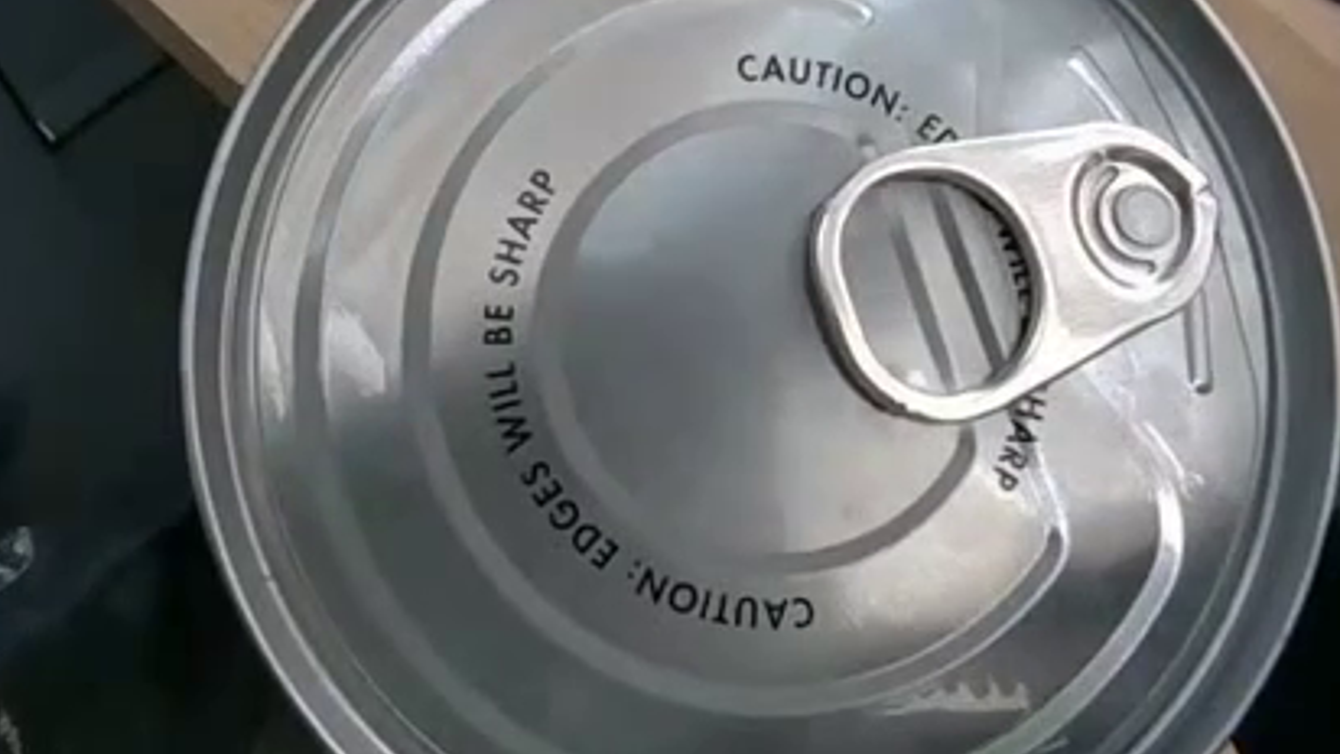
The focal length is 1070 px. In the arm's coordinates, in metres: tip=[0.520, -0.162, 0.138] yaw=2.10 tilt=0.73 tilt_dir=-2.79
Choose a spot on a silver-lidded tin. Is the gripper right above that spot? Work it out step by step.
Silver-lidded tin: pixel (733, 329)
Where the gripper would land: (756, 459)
Error right in the image ≈ -0.009 m
Error up in the image ≈ 0.005 m
Image right, in the arm's axes = (cos(yaw), sin(yaw)) = (cos(2.10), sin(2.10)) = (-0.505, 0.863)
Image up, in the arm's axes = (-sin(yaw), cos(yaw)) = (-0.863, -0.505)
Move = error right * image right + error up * image up = -0.009 * (-0.505, 0.863) + 0.005 * (-0.863, -0.505) = (0.000, -0.010) m
New position = tip + move = (0.520, -0.162) + (0.000, -0.010) = (0.520, -0.172) m
Length of the move = sqrt(0.000^2 + (-0.010)^2) = 0.010 m
Lined up (within 0.02 m)? 0.010 < 0.02, so yes
